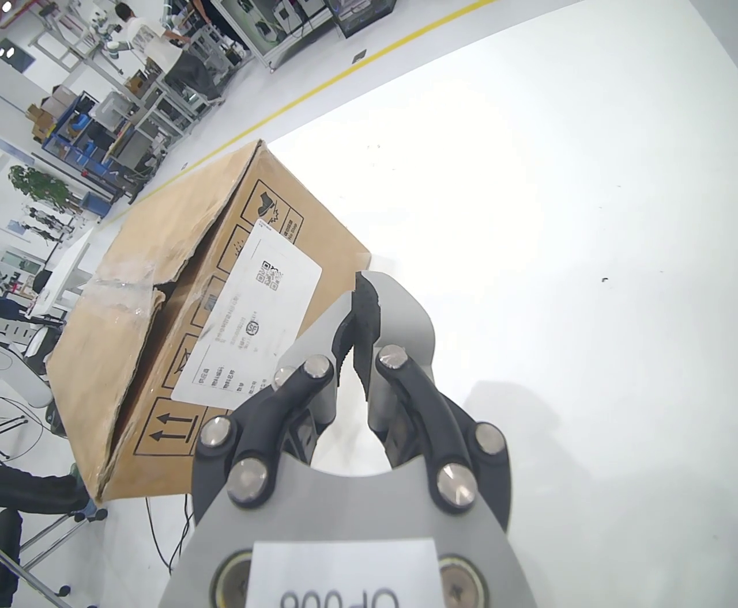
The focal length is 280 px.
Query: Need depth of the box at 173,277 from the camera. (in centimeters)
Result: Measured from the camera, the box at 173,277 is 16.0 centimeters away.
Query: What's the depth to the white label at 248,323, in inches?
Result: The white label at 248,323 lies at roughly 7.6 inches from the camera.
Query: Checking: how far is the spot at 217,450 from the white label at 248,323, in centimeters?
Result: Taking depth into account, the spot at 217,450 and the white label at 248,323 are 13.6 centimeters apart.
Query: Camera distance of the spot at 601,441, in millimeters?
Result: Looking through the camera, the spot at 601,441 is about 152 millimeters away.
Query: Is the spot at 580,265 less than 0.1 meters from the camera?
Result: no
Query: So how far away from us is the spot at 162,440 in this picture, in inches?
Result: The depth of the spot at 162,440 is 6.1 inches.
